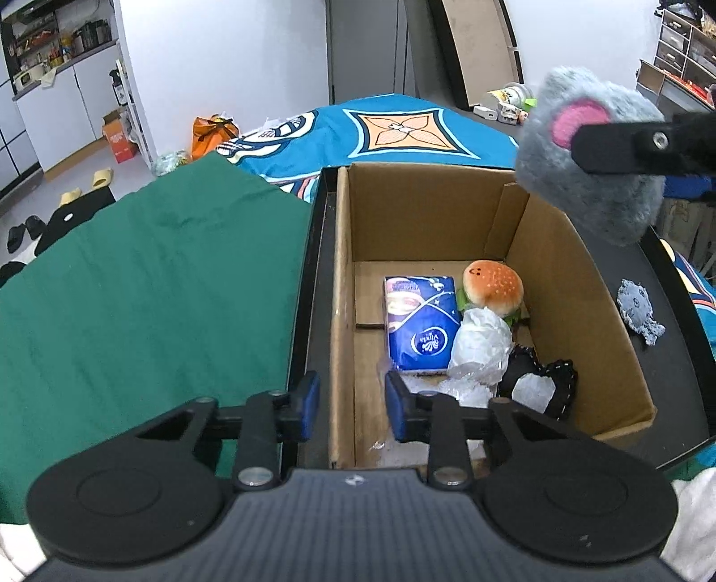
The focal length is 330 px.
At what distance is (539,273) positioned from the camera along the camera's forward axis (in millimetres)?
225

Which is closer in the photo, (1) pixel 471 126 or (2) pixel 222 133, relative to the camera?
(1) pixel 471 126

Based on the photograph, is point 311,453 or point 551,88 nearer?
point 551,88

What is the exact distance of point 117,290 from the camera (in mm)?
295

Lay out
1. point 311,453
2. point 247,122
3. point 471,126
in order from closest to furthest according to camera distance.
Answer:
point 311,453 < point 471,126 < point 247,122

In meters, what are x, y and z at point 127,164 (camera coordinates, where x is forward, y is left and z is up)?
(1.420, 1.247, 0.743)

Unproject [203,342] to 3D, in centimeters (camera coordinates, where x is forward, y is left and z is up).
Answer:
(25.8, 12.5, -3.6)

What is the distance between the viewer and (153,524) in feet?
0.130

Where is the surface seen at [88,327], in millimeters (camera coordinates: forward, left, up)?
(265, 274, -29)

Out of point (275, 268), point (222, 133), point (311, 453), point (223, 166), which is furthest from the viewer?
point (222, 133)

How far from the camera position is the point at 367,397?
0.687ft

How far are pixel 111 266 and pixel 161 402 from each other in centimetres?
20.6

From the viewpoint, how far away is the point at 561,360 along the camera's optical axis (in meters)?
0.180

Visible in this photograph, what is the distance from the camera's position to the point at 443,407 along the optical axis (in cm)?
9.1

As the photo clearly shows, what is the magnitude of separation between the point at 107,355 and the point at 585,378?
0.382 meters

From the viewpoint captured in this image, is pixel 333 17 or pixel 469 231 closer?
pixel 469 231

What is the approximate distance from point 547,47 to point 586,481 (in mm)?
1076

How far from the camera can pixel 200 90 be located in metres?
1.060

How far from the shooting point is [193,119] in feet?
3.672

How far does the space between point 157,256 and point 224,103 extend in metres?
1.194

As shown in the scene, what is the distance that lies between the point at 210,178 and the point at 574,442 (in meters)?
0.482

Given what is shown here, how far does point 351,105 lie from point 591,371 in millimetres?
593

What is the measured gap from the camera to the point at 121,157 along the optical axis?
1.438m
